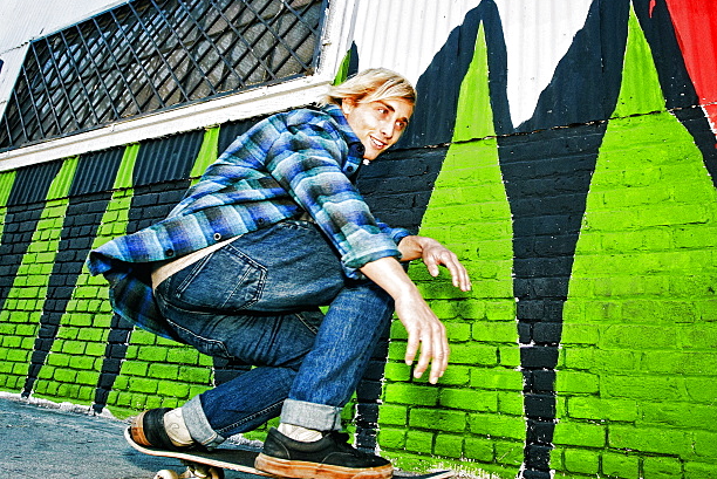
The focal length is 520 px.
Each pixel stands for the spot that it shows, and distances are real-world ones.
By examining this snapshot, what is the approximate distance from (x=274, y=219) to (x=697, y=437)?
1.82 m

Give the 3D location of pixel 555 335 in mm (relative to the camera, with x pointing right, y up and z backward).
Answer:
(906, -430, -2365)

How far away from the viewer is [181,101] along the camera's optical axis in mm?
4502

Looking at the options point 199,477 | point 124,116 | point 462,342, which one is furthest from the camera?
point 124,116

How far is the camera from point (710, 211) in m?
2.16

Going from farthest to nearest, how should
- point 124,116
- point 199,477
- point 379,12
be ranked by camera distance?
point 124,116
point 379,12
point 199,477

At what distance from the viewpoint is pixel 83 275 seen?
14.4ft

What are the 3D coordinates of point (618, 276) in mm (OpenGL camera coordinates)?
(1170, -162, -2284)

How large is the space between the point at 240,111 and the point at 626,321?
2.99m

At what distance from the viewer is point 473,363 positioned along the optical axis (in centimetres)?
252

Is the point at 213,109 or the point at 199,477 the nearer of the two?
the point at 199,477

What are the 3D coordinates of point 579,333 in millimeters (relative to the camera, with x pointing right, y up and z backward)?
(993, -411, -2311)

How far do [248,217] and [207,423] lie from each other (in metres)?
0.64

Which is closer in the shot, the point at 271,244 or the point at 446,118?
the point at 271,244

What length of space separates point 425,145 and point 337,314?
5.76 ft

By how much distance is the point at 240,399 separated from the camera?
1.66m

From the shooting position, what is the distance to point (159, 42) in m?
4.94

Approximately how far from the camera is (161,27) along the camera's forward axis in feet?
16.4

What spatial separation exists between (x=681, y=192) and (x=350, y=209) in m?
1.70

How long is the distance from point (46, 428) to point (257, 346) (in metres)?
2.10

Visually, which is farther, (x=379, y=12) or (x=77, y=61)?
(x=77, y=61)

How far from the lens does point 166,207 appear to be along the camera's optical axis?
161 inches

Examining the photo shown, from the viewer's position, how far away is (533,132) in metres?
2.69
